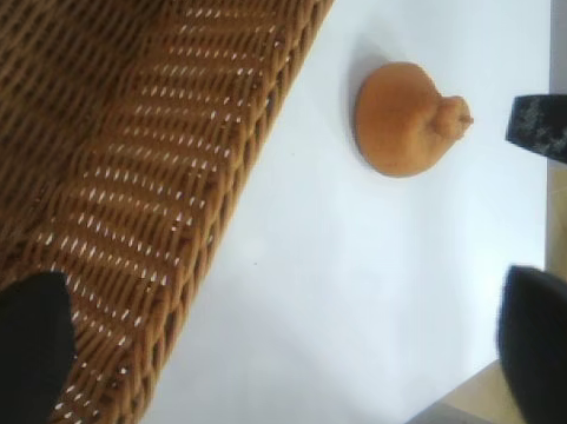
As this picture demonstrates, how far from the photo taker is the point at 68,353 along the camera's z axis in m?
0.12

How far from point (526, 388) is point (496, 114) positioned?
19.79 inches

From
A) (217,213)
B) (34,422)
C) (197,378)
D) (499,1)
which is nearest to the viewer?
(34,422)

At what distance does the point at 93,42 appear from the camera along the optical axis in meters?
0.27

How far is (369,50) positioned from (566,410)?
36.1cm

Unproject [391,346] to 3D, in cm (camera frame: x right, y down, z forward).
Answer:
(8.8, 10.9, 49.8)

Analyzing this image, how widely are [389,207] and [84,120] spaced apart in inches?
10.52

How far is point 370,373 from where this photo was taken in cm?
48.2

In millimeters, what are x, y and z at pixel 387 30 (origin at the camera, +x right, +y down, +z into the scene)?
(76, -134, 441)

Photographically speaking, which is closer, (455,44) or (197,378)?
(197,378)

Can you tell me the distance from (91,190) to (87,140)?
0.085ft

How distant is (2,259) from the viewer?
253 millimetres

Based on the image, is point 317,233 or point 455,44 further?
point 455,44

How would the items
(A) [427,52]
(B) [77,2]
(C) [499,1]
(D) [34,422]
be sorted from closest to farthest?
(D) [34,422] → (B) [77,2] → (A) [427,52] → (C) [499,1]

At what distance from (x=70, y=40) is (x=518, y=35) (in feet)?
1.52

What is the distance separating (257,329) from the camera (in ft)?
1.27

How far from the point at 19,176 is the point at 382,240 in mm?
289

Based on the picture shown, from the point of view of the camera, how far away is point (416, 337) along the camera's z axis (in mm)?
523

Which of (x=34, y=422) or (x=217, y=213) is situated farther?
(x=217, y=213)

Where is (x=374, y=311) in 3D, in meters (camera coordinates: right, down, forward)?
(0.070, 0.077, 0.475)

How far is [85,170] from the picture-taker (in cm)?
26.5

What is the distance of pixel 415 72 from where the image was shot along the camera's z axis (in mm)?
424

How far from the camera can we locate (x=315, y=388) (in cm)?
43.6
